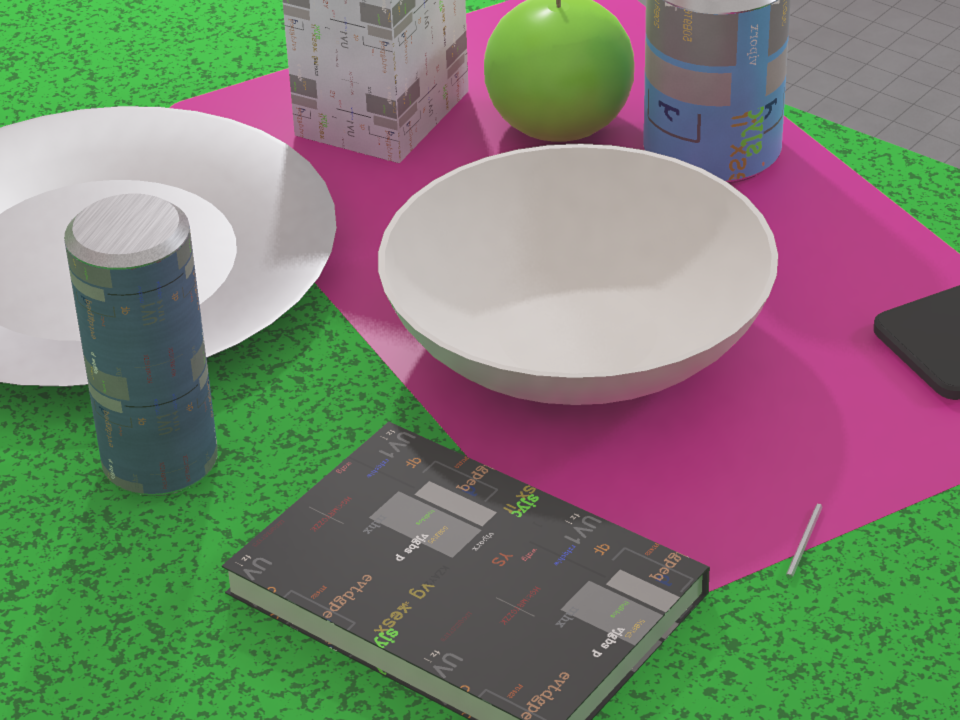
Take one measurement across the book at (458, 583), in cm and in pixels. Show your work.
Physical span ≈ 17.2 cm
Edge pixels: (289, 507), (640, 666)
Apparent span = √((640 - 289)² + (666 - 507)²) = 385 px
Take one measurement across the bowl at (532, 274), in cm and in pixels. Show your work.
Physical span ≈ 18.5 cm
Edge pixels: (379, 274), (776, 274)
Apparent span = 776 - 379 = 397 px
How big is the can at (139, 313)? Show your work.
Physical span ≈ 13.9 cm
Edge pixels: (120, 195), (169, 493)
Apparent span = √((169 - 120)² + (493 - 195)²) = 302 px
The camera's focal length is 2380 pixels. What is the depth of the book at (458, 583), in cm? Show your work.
Depth = focal length · physical span / apparent span = 2380 · 17.2 / 385 = 106.3 cm
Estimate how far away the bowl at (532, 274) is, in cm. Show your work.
Depth = focal length · physical span / apparent span = 2380 · 18.5 / 397 = 110.9 cm
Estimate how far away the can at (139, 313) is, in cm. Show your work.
Depth = focal length · physical span / apparent span = 2380 · 13.9 / 302 = 109.5 cm
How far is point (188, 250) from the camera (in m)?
1.009
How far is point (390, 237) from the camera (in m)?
1.139
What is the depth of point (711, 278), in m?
1.160
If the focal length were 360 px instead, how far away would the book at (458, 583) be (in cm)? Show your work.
Depth = focal length · physical span / apparent span = 360 · 17.2 / 385 = 16.1 cm
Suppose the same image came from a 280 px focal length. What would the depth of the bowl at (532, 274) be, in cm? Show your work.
Depth = focal length · physical span / apparent span = 280 · 18.5 / 397 = 13.0 cm
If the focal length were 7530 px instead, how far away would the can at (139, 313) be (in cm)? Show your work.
Depth = focal length · physical span / apparent span = 7530 · 13.9 / 302 = 346.6 cm
